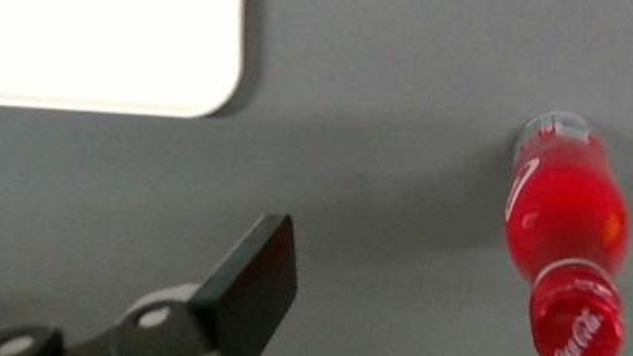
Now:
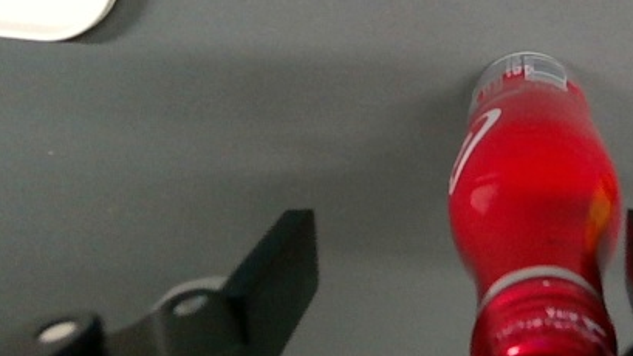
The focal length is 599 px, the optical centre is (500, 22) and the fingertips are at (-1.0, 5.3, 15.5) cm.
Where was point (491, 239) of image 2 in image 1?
[536, 246]
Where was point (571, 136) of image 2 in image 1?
[591, 177]
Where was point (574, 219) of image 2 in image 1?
[591, 229]
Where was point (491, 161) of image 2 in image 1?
[534, 196]
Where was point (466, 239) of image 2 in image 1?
[519, 248]
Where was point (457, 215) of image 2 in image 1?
[512, 234]
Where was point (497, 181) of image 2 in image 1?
[539, 209]
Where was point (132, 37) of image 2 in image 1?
[250, 111]
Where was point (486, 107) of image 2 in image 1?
[528, 157]
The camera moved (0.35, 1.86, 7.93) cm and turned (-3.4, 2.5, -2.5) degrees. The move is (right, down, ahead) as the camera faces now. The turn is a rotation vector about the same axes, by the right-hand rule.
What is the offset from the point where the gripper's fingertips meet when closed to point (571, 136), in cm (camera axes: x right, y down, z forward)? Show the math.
Match in image 1: (591, 177)
Lens distortion: small, but the point shifts too little to triangulate reliably
Estimated depth ~ 15.8 cm
Right of the camera = (x - centre x) * depth / focal length = (571 - 500) * 15.8 / 599 = 1.9 cm
Down from the camera = (y - centre y) * depth / focal length = (136 - 22) * 15.8 / 599 = 3.0 cm
Offset = (right, down, depth) - fingertips = (1.9, 3.0, 15.8) - (-1.0, 5.3, 15.5) = (2.9, -2.3, 0.3) cm
Is that point where the fingertips would close? no
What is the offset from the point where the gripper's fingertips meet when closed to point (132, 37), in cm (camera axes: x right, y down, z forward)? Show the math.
Match in image 1: (250, 111)
Lens distortion: small
With the camera's turn undone = (250, 111) rotated by (3.4, -2.5, 2.5) degrees = (218, 65)
Parallax in x = 218 - 132 = 86 px
Pixels from centre = 218 - 500 = -282 px
Depth = (focal length * move right - pixels from centre * move ahead) / parallax = (599 * 0.35 - (-282) * 7.93) / 86 = (209.65 - (-2236.26)) / 86 = 2445.91 / 86 = 28.4 cm
Right of the camera ~ -17.6 cm
Down from the camera ~ 0.8 cm
Offset = (right, down, depth) - fingertips = (-17.6, 0.8, 28.4) - (-1.0, 5.3, 15.5) = (-16.6, -4.5, 12.9) cm
Is that point where the fingertips would close? no
